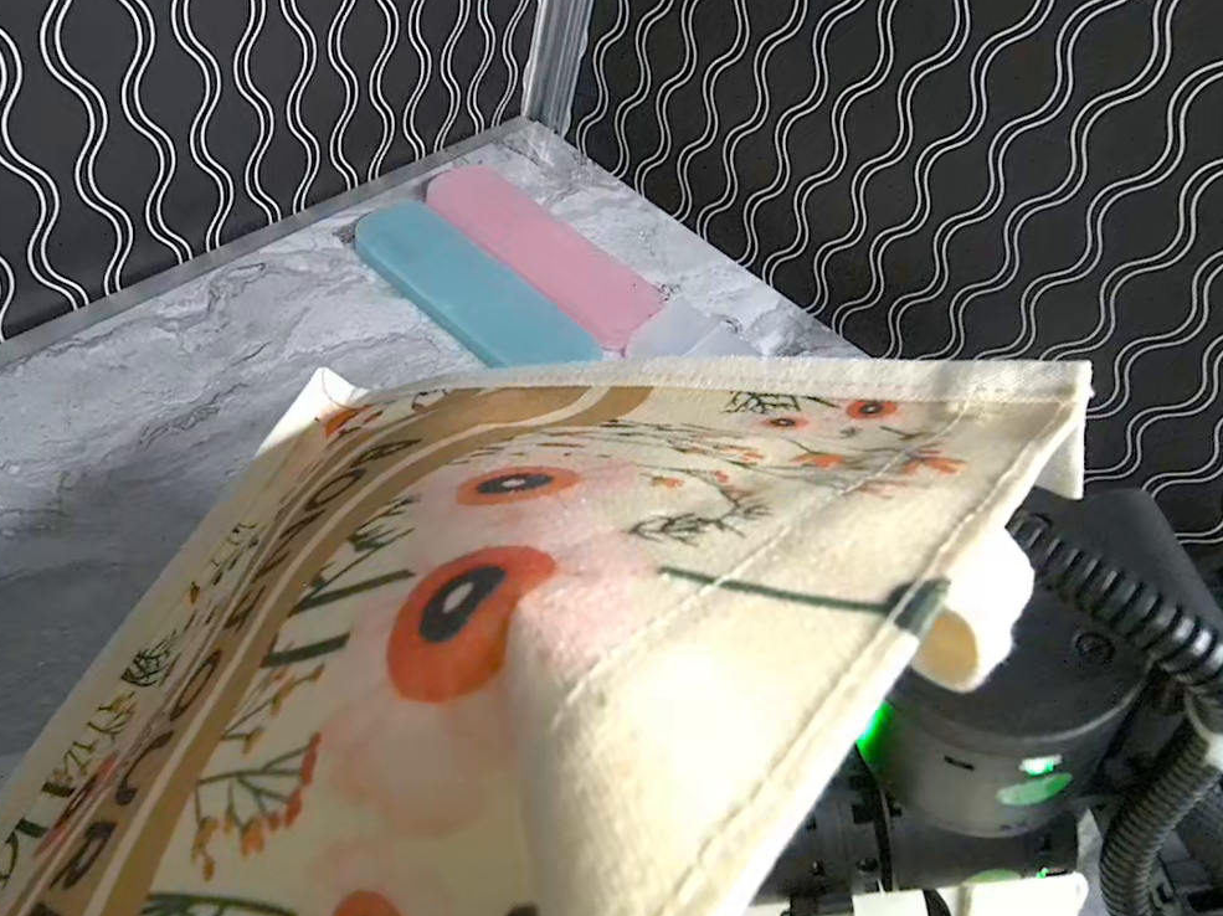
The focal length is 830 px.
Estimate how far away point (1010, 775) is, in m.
0.176
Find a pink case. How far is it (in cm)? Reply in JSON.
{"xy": [610, 300], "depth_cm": 66.3}
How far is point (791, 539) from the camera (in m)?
0.139
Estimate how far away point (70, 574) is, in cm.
44.6
